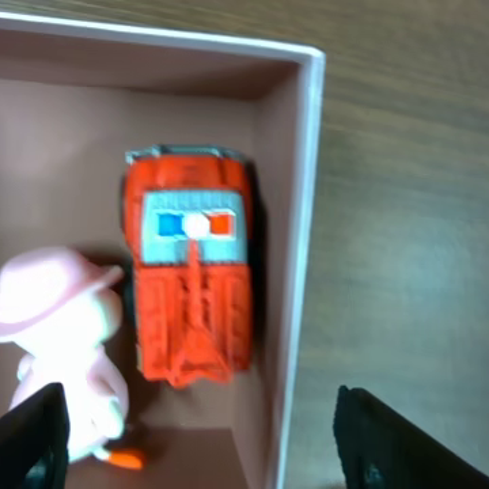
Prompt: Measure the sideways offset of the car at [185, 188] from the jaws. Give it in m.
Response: 0.012 meters left.

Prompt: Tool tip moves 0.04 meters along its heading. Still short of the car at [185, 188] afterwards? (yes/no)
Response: Yes.

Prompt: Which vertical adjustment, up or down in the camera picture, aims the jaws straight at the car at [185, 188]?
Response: Up.

